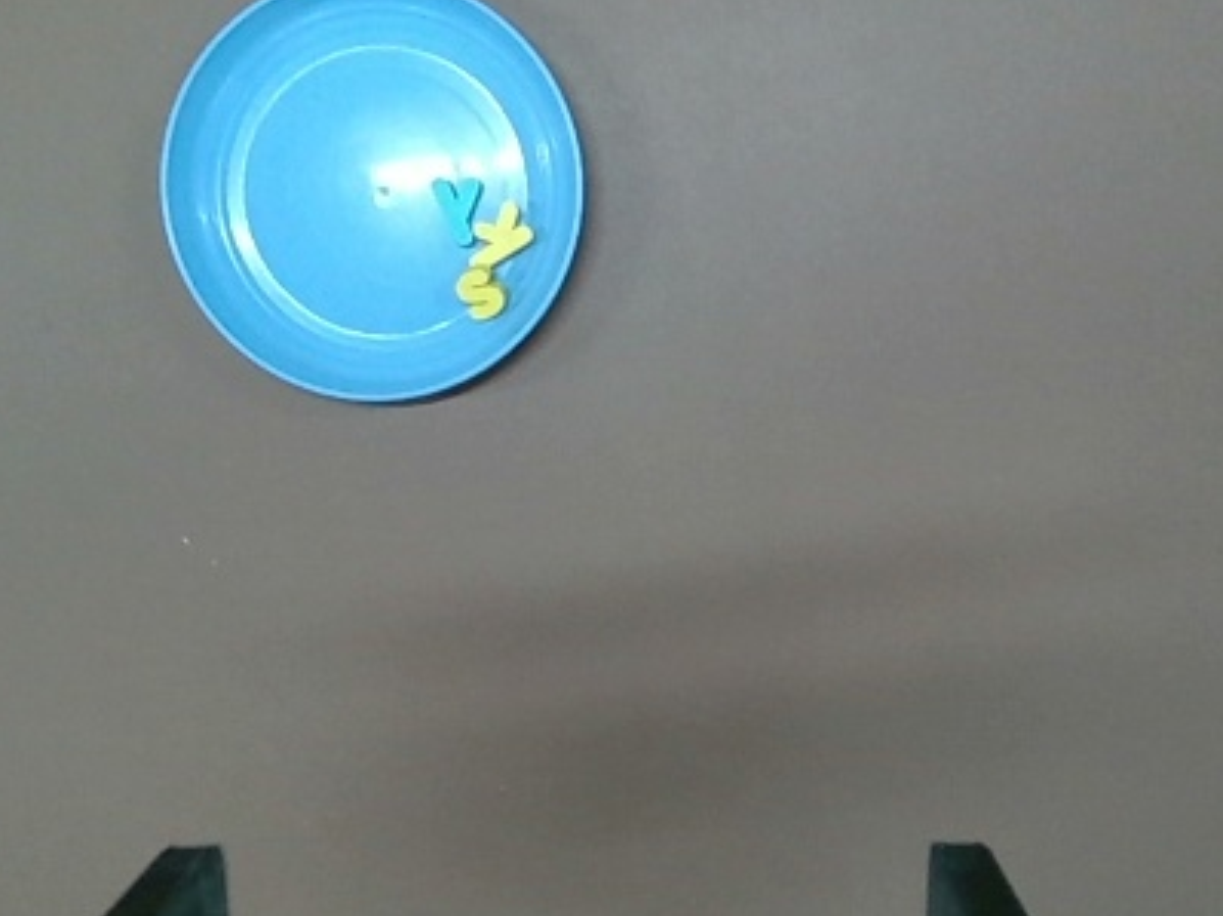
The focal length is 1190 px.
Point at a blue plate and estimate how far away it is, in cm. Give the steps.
Pixel: (363, 124)
Edge pixels: (163, 185), (580, 185)
Apparent span = 580 − 163 = 417 px
True span ≈ 19.6 cm
Depth = focal length × true span / apparent span = 1190 × 19.6 / 417 = 55.9 cm
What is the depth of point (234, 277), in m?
0.57
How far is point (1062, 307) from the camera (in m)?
0.57
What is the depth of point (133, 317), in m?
0.59
